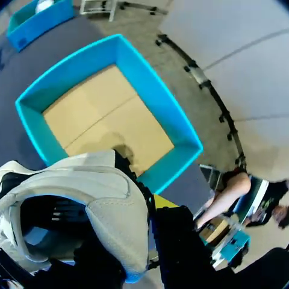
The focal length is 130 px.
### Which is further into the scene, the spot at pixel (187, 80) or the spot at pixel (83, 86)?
the spot at pixel (187, 80)

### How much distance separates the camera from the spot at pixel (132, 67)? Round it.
30 cm

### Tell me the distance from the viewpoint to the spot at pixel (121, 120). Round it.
37 cm

